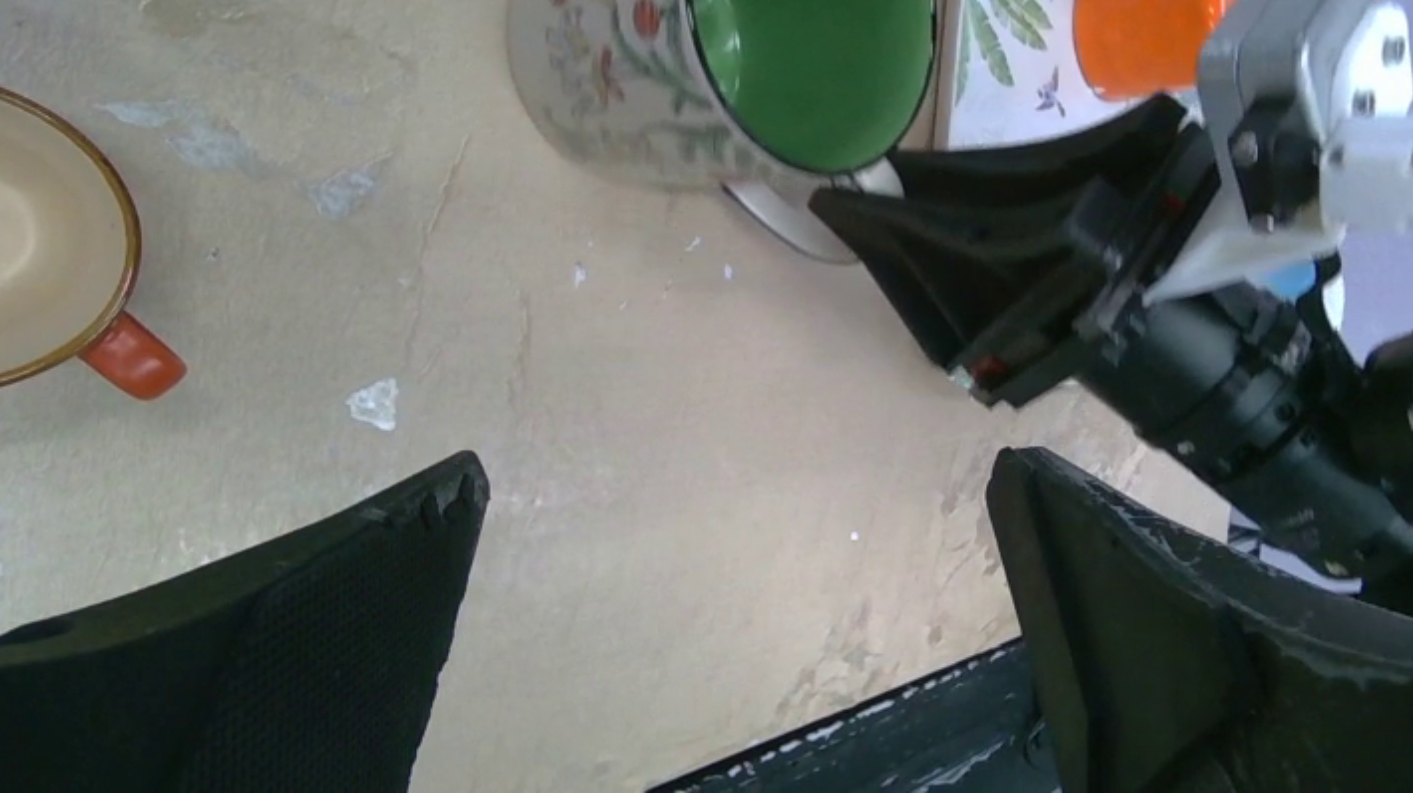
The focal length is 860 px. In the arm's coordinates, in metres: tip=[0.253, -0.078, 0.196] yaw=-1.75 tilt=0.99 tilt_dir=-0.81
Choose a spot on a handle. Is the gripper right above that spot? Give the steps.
Handle: at (132, 359)
Spot straight below the gripper: (400, 361)
Gap right in the image ≈ -0.075 m
Gap up in the image ≈ 0.012 m
Image right, in the arm's axes = (cos(yaw), sin(yaw)) = (cos(-1.75), sin(-1.75)) = (-0.178, -0.984)
Image up, in the arm's axes = (-sin(yaw), cos(yaw)) = (0.984, -0.178)
Move = gap right × image right + gap up × image up = -0.075 × (-0.178, -0.984) + 0.012 × (0.984, -0.178) = (0.025, 0.072) m
Target = tip + move = (0.253, -0.078) + (0.025, 0.072) = (0.278, -0.006) m
Distance to move = √(0.025² + 0.072²) = 0.076 m
Lined up (within 0.02 m)? 0.076 ≥ 0.02, so no
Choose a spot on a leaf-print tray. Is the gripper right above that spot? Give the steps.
Leaf-print tray: at (1019, 96)
Spot straight below the gripper: (400, 361)
Gap right in the image ≈ 0.342 m
Gap up in the image ≈ 0.126 m
Image right, in the arm's axes = (cos(yaw), sin(yaw)) = (cos(-1.75), sin(-1.75)) = (-0.178, -0.984)
Image up, in the arm's axes = (-sin(yaw), cos(yaw)) = (0.984, -0.178)
Move = gap right × image right + gap up × image up = 0.342 × (-0.178, -0.984) + 0.126 × (0.984, -0.178) = (0.063, -0.359) m
Target = tip + move = (0.253, -0.078) + (0.063, -0.359) = (0.316, -0.437) m
Distance to move = √(0.063² + (-0.359)²) = 0.364 m
Lined up (within 0.02 m)? 0.364 ≥ 0.02, so no
